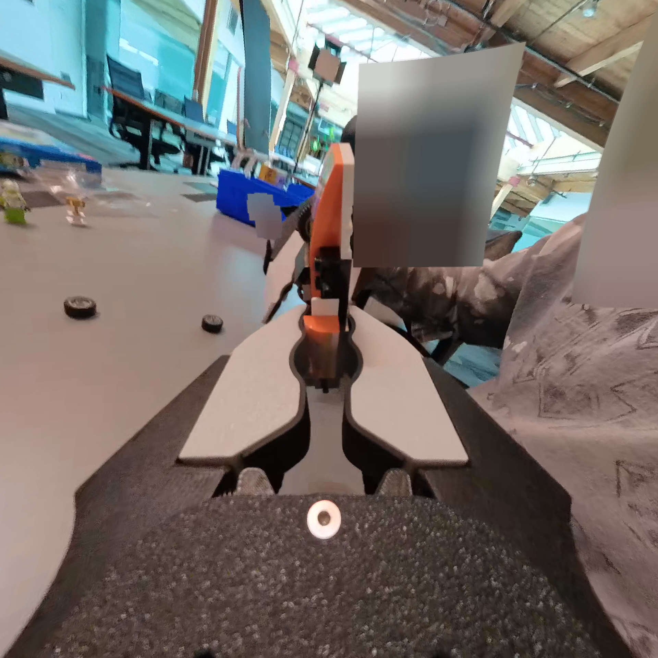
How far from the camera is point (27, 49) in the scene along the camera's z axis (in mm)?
3707

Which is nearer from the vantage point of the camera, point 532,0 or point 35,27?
point 532,0

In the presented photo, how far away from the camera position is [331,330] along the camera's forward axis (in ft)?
0.351

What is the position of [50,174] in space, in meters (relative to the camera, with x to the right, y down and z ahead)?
(-0.427, -0.236, 0.423)

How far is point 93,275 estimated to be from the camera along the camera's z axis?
0.292 m

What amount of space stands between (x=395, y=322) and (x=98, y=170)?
2.000 ft

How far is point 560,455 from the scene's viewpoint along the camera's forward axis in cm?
18.8

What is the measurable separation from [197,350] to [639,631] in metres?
0.324

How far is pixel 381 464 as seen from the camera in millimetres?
68

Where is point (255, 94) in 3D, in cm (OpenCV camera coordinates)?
(-26.3, -83.5, 98.3)

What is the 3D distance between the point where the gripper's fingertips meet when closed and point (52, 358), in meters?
0.205

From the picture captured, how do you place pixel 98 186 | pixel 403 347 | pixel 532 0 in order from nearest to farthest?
pixel 403 347, pixel 98 186, pixel 532 0

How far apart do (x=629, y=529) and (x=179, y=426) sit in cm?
22.4

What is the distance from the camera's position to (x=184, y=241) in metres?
0.463

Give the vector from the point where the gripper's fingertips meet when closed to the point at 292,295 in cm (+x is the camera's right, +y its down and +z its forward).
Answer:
(-5.8, -4.5, 30.8)

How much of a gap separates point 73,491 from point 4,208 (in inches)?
13.80

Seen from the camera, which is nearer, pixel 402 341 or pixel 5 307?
pixel 402 341

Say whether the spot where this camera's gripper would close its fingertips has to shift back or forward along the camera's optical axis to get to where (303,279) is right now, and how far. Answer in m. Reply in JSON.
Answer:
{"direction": "forward", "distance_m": 0.136}

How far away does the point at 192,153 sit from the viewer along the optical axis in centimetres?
364.0

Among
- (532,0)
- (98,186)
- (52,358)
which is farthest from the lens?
(532,0)

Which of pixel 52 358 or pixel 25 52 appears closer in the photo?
pixel 52 358

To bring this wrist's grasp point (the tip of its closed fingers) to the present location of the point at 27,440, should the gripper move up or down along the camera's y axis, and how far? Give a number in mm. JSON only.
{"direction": "down", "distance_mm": 70}

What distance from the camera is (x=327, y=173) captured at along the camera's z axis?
0.090 m

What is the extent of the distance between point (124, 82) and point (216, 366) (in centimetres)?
415.7

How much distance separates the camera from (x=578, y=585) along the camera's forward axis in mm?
45

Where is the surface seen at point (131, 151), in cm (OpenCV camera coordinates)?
(-294.8, -264.5, 412.6)

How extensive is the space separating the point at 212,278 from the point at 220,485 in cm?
37.9
